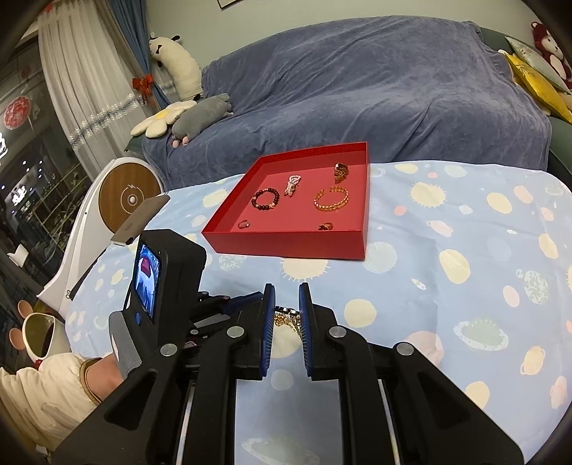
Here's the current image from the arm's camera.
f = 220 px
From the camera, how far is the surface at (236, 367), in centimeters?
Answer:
The depth is 6.2 cm.
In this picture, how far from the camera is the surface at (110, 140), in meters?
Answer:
1.125 m, roughly.
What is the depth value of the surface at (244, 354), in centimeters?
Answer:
Depth: 6.7 cm.
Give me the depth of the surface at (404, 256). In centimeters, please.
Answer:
The depth is 24.0 cm.
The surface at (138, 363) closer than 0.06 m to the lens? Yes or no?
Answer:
No.
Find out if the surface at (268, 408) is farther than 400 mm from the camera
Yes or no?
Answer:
No.
